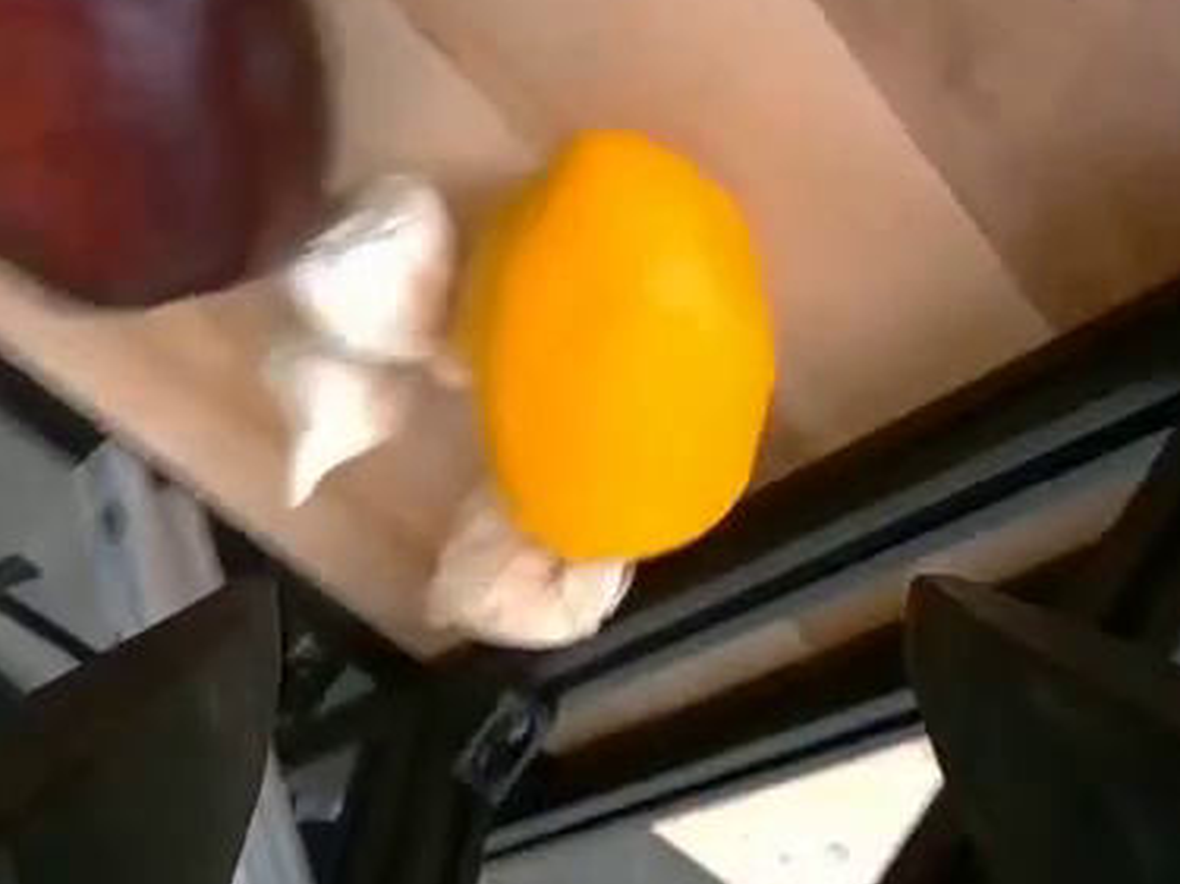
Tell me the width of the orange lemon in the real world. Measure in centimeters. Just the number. 5.1
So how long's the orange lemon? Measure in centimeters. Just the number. 7.5
